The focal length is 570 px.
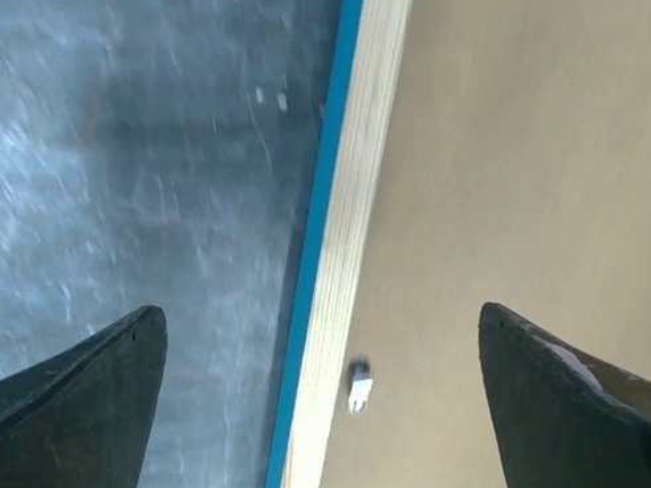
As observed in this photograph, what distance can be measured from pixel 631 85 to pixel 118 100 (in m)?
0.170

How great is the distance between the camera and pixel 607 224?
21.6 cm

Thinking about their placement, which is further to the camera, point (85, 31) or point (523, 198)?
point (523, 198)

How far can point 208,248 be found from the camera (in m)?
0.188

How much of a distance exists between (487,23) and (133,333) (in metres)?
0.140

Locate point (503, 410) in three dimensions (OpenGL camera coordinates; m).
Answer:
(0.040, -0.037, -0.128)

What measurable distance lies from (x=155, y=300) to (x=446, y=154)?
0.107 m

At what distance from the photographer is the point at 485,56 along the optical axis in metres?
0.182

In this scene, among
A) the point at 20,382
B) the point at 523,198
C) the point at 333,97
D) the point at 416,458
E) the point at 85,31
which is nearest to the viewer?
the point at 20,382

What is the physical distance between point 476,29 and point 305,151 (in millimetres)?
66

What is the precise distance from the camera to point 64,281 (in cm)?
17.9

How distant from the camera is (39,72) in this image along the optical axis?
15.7 centimetres

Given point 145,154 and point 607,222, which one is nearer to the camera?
point 145,154

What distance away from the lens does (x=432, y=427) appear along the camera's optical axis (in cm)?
23.0

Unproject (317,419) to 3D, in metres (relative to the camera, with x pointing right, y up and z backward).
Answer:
(-0.003, -0.064, -0.207)

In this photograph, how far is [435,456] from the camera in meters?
0.237

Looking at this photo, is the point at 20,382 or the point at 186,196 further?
the point at 186,196

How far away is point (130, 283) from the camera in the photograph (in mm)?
185

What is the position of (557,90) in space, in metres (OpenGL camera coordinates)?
(0.078, 0.052, -0.192)

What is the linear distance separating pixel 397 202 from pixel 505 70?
55 mm

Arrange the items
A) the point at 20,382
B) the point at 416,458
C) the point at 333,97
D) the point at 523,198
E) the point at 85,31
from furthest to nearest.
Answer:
the point at 416,458, the point at 523,198, the point at 333,97, the point at 85,31, the point at 20,382

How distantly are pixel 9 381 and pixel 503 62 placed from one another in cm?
16.3

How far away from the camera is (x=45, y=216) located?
0.171m
